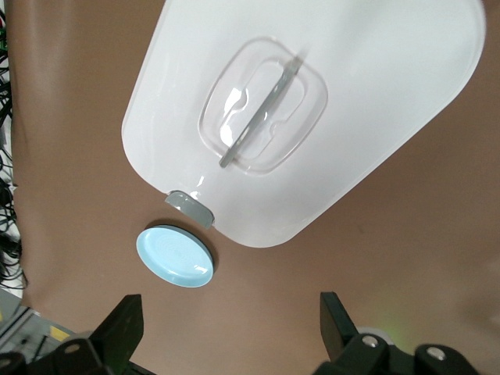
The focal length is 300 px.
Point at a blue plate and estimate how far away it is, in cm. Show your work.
Location: (170, 251)
Opposite edges: (138, 236), (213, 274)
Apparent span = √((213 − 138)² + (274 − 236)²) = 84 px
True span ≈ 18.9 cm
Depth = focal length × true span ÷ apparent span = 300 × 18.9 ÷ 84 = 67.5 cm
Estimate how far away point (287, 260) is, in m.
0.611
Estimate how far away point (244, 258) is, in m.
0.642
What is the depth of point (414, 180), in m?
0.444
